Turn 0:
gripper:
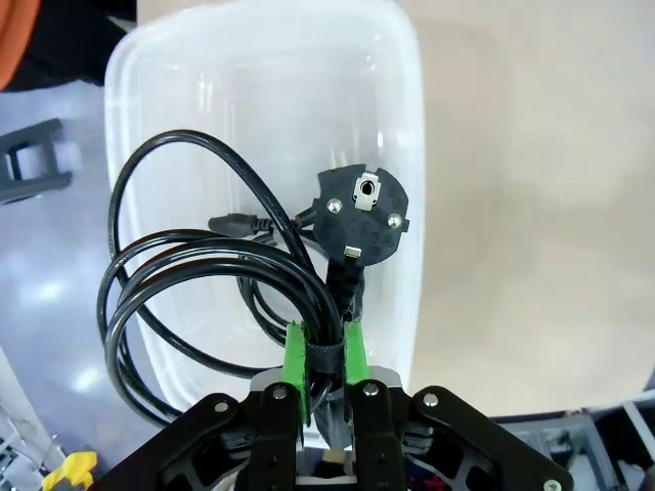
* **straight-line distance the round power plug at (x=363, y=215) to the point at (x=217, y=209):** 24 centimetres
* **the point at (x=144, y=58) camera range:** 21 centimetres
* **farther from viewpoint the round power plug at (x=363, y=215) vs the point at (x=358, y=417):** the round power plug at (x=363, y=215)
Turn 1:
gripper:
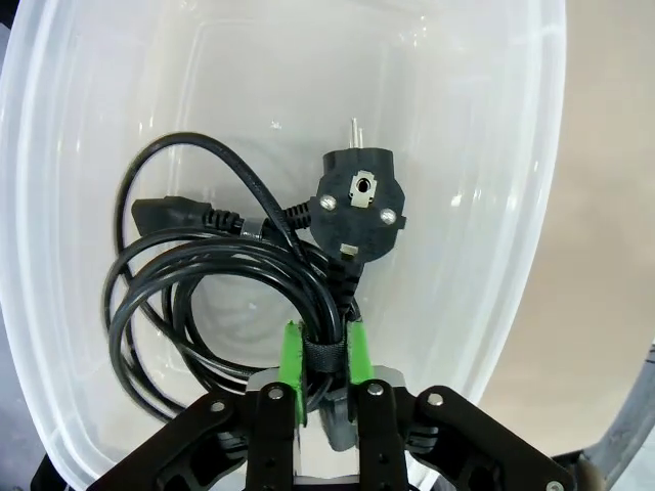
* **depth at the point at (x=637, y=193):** 25 centimetres
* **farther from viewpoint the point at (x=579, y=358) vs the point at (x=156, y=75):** the point at (x=579, y=358)
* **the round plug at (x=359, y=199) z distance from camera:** 13 centimetres
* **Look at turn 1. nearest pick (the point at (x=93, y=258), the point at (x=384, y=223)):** the point at (x=384, y=223)
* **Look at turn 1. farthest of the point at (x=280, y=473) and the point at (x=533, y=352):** the point at (x=533, y=352)
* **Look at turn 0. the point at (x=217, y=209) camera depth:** 34 centimetres
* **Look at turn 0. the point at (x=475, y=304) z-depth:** 34 centimetres
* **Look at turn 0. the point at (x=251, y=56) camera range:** 27 centimetres
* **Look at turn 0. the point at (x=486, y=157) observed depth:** 29 centimetres
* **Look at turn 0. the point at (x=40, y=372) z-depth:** 201 centimetres
